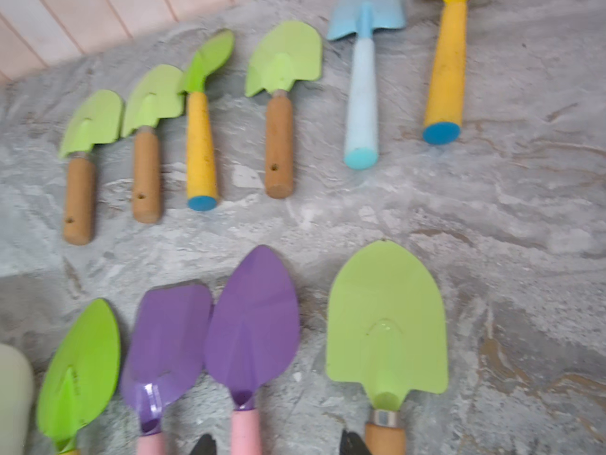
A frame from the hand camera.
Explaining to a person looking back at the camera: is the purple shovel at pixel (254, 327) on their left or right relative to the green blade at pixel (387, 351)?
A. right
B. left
A
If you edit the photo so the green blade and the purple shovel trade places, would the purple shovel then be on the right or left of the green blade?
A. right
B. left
A
